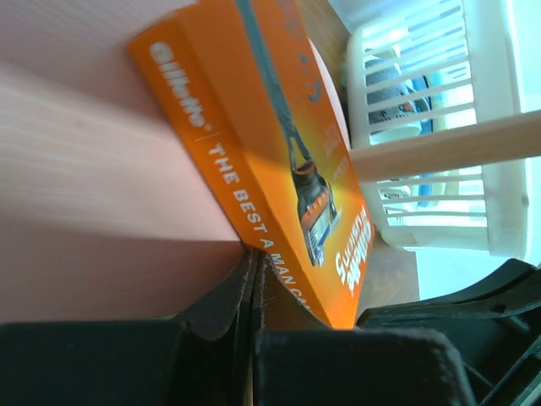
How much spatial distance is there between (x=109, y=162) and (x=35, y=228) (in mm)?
28

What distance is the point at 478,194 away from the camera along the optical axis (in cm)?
31.0

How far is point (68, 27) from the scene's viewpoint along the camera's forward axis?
9.6 cm

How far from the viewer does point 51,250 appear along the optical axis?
85 mm

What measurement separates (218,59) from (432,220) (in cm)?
32.1

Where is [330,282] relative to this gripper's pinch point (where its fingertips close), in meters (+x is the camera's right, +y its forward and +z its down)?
(0.036, 0.023, 0.016)

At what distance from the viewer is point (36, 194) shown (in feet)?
0.275

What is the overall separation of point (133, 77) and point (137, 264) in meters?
0.063

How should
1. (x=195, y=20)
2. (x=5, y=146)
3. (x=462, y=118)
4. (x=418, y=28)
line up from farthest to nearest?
(x=418, y=28) > (x=462, y=118) > (x=195, y=20) > (x=5, y=146)

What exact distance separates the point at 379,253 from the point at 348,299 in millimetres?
272

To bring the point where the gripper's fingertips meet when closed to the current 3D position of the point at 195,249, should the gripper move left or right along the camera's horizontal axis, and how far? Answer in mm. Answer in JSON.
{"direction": "left", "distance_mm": 23}

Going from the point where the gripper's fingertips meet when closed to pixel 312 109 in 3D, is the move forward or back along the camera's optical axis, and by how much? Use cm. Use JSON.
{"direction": "forward", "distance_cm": 3.4}

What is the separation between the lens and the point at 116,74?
10.7 centimetres

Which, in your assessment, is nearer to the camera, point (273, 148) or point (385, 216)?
point (273, 148)

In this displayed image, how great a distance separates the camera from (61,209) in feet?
0.290

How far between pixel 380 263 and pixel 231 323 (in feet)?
1.341

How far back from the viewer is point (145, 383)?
0.030 metres

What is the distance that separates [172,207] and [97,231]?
0.093 feet

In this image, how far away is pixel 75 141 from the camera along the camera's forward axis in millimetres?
94

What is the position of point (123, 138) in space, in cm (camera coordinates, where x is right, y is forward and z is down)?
(-4.9, 10.7, -2.2)

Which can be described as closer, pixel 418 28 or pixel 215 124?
pixel 215 124

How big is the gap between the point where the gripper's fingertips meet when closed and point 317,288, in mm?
33

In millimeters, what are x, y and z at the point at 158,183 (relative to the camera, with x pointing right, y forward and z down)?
(-41, 115, -8)

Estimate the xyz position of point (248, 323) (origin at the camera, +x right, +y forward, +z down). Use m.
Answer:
(-0.007, 0.081, 0.029)

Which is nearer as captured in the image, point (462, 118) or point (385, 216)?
point (462, 118)

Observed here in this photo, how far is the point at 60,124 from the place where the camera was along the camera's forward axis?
0.091m

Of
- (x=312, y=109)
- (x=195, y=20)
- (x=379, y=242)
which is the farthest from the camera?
(x=379, y=242)
